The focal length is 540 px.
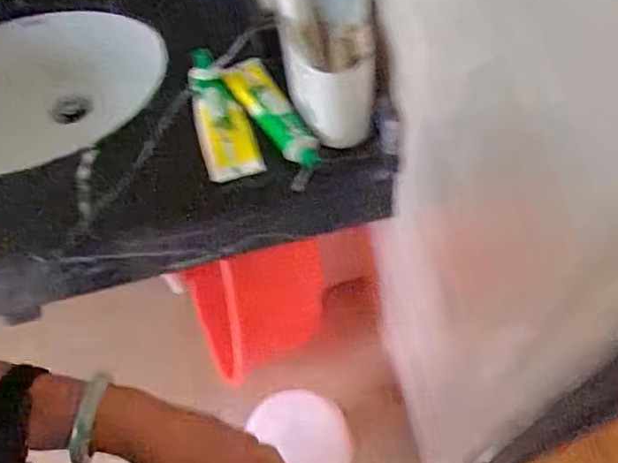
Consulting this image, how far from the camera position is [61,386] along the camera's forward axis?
42.2 cm

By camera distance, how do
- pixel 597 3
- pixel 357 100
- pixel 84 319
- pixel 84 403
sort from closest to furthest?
1. pixel 84 403
2. pixel 357 100
3. pixel 597 3
4. pixel 84 319

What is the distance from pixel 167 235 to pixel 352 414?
815 mm

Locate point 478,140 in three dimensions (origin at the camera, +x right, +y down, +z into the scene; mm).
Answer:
(288, -154, 900)

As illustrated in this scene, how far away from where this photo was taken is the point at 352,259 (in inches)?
46.26

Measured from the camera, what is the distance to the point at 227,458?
44.6cm

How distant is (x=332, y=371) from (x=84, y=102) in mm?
803

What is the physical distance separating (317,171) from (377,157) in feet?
0.246

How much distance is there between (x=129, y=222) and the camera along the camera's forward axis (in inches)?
27.39

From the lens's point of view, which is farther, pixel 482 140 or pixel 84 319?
pixel 84 319

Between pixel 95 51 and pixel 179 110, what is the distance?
0.308m

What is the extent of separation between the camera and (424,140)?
3.062 ft

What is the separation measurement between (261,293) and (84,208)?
23.29 inches

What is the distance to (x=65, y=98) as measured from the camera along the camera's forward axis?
3.271 ft

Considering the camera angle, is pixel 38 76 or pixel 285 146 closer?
pixel 285 146

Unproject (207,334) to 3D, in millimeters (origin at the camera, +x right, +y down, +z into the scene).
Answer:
(-226, 231, 1240)

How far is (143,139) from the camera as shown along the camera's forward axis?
0.706 m

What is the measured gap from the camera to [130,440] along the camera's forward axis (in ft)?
1.390

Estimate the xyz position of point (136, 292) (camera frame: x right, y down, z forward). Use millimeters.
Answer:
(-372, 132, 1216)

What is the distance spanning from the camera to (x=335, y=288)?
1.205m

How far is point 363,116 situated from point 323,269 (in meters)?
0.612

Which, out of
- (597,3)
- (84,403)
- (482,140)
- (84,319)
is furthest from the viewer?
(84,319)
